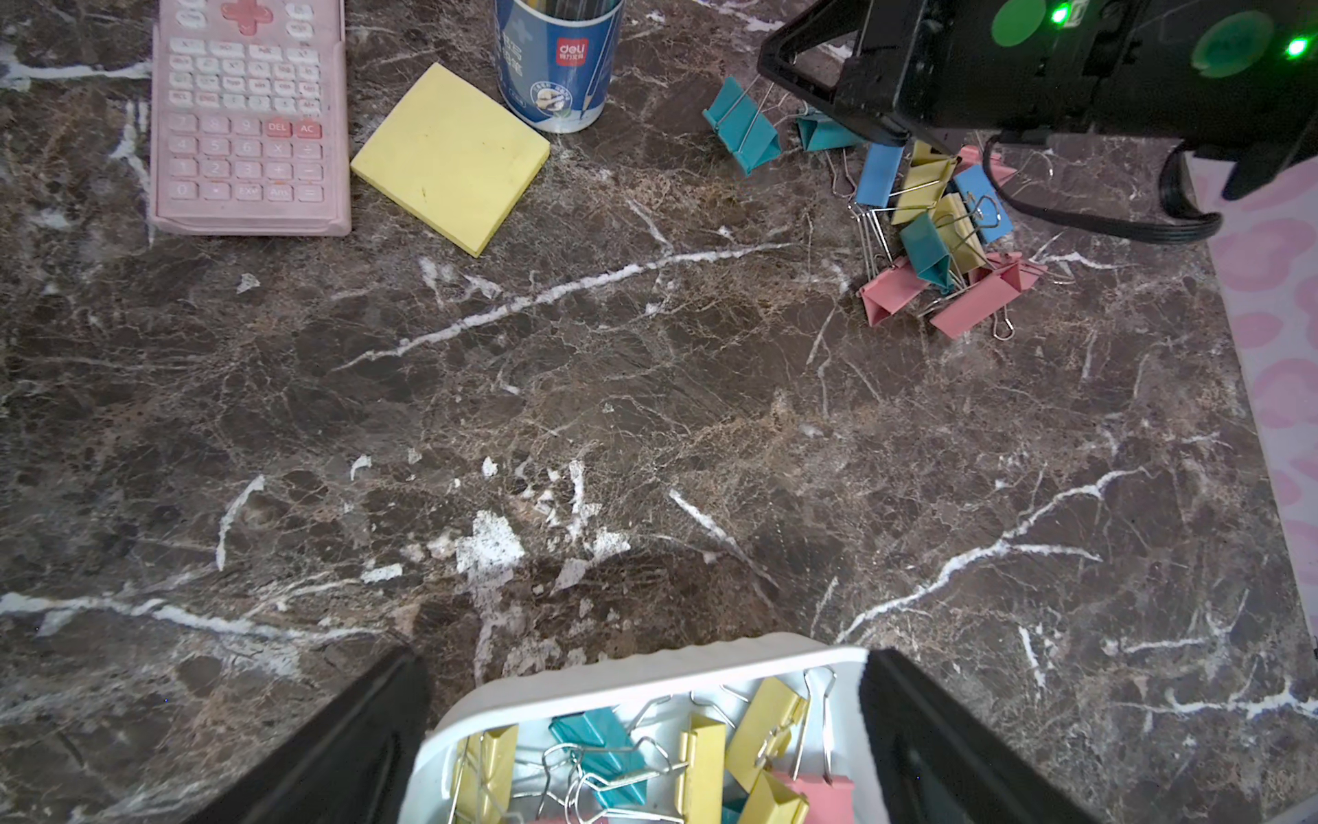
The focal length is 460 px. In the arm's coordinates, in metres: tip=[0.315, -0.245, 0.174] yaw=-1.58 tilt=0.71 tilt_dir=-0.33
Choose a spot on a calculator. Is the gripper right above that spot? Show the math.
Calculator: pixel (246, 114)
Spot straight below the gripper: (567, 572)
Offset right in the picture ≈ -0.165 m
Offset up in the picture ≈ 0.210 m
Picture right, in the arm's axes = (cos(yaw), sin(yaw)) = (cos(-1.58), sin(-1.58)) = (-0.009, -1.000)
Picture up, in the arm's axes = (-sin(yaw), cos(yaw)) = (1.000, -0.009)
Move = offset right × picture right + offset up × picture up = -0.165 × (-0.009, -1.000) + 0.210 × (1.000, -0.009) = (0.211, 0.163) m
Target = tip + move = (0.315, -0.245) + (0.211, 0.163) = (0.526, -0.082) m
Distance to move = √(0.211² + 0.163²) = 0.267 m
Lined up (within 0.02 m)? 0.267 ≥ 0.02, so no
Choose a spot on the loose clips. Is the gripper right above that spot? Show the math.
Loose clips: pixel (934, 235)
Spot straight below the gripper: (567, 572)
Offset right in the picture ≈ 0.228 m
Offset up in the picture ≈ 0.194 m
Picture right, in the arm's axes = (cos(yaw), sin(yaw)) = (cos(-1.58), sin(-1.58)) = (-0.009, -1.000)
Picture up, in the arm's axes = (-sin(yaw), cos(yaw)) = (1.000, -0.009)
Move = offset right × picture right + offset up × picture up = 0.228 × (-0.009, -1.000) + 0.194 × (1.000, -0.009) = (0.192, -0.230) m
Target = tip + move = (0.315, -0.245) + (0.192, -0.230) = (0.507, -0.475) m
Distance to move = √(0.192² + (-0.230)²) = 0.300 m
Lined up (within 0.02 m)? 0.300 ≥ 0.02, so no
